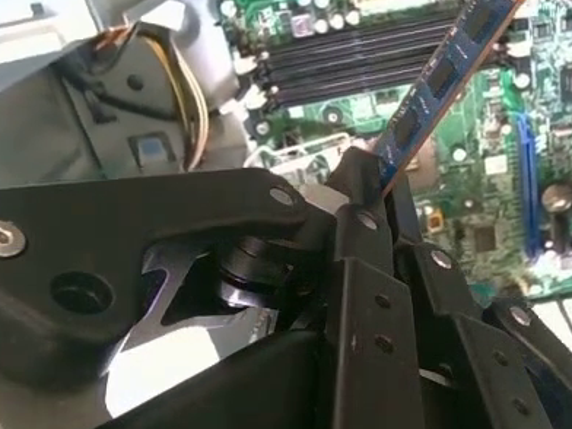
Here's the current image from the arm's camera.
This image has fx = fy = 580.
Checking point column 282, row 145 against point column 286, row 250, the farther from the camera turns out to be point column 282, row 145.
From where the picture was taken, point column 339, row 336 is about 3.1 inches away.
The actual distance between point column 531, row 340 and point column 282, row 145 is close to 10.4 inches.
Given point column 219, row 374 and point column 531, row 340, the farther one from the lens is point column 531, row 340.
